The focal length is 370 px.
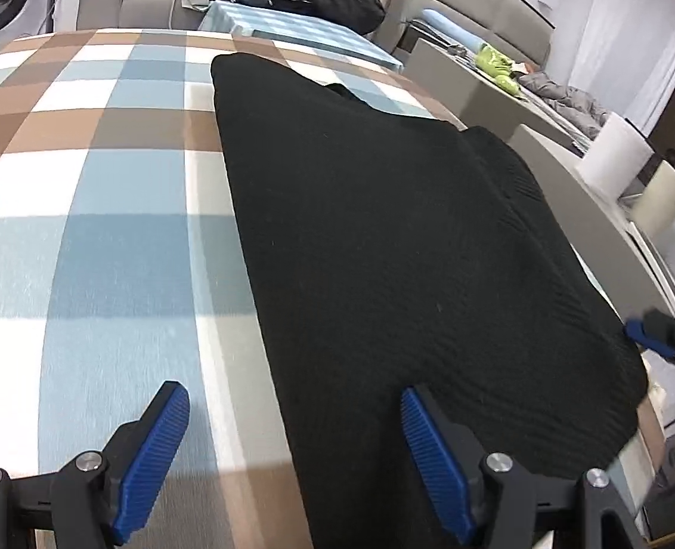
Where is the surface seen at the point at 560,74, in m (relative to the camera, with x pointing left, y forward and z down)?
(-2.530, 3.091, -2.198)

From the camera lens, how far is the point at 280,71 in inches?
14.19

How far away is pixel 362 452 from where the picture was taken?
13.5cm

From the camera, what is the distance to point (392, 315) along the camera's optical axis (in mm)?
185

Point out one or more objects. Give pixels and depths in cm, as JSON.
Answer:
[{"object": "black knit garment", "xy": [399, 250], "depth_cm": 22.0}, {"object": "plaid-covered table", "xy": [5, 250], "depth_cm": 14.0}]

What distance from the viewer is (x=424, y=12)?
7.988 feet

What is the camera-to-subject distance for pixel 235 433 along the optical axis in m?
0.138

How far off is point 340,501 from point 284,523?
2.4 cm

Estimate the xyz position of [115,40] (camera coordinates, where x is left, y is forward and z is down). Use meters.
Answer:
(0.299, 0.376, -0.341)

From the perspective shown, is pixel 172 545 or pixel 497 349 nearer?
pixel 172 545

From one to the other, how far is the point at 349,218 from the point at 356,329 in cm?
7.7

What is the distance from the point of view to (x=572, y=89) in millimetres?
2258

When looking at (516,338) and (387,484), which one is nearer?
(387,484)

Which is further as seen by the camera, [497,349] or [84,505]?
[497,349]

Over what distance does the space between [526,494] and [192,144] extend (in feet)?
0.946

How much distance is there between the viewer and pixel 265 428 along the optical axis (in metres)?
0.145

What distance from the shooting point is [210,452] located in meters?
0.129

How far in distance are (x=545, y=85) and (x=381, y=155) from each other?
3037mm
